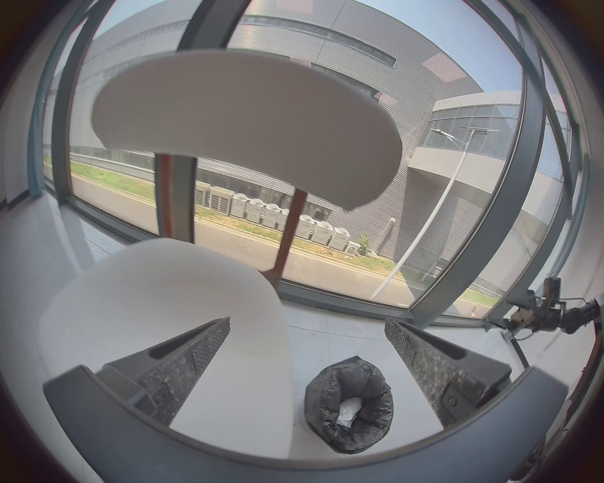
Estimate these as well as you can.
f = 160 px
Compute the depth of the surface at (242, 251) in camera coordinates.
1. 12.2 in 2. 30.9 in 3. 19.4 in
2
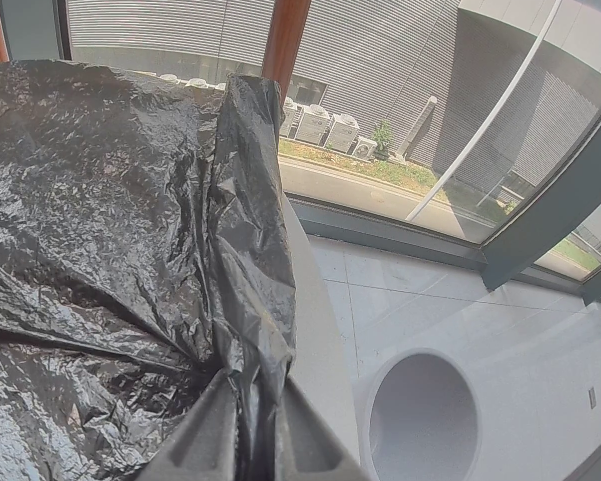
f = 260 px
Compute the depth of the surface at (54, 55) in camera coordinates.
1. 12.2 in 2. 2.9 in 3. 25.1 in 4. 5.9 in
1
